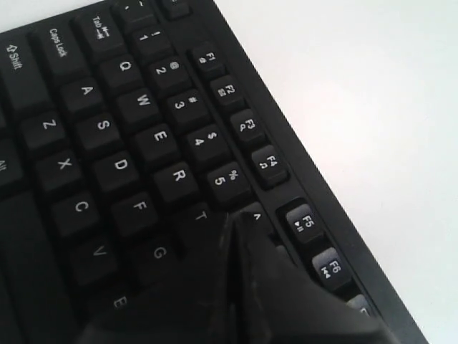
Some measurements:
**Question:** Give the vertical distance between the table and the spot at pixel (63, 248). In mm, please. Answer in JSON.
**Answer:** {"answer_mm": 17}

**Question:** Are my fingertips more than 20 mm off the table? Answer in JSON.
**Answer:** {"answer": true}

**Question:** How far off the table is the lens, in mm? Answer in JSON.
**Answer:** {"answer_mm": 157}

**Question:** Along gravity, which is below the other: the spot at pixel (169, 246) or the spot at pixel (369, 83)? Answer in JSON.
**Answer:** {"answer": "spot at pixel (369, 83)"}

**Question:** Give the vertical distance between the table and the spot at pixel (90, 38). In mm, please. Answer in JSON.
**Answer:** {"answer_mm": 20}

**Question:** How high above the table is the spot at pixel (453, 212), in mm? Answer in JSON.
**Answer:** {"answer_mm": 0}

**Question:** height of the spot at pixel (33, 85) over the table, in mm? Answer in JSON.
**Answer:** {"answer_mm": 19}

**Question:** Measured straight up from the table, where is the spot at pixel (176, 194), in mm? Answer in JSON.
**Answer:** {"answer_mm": 21}

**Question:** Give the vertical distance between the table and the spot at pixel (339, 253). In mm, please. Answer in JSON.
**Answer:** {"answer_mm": 22}

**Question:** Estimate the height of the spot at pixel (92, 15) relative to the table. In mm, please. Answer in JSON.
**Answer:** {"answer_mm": 19}

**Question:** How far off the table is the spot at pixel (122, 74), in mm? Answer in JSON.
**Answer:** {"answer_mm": 20}

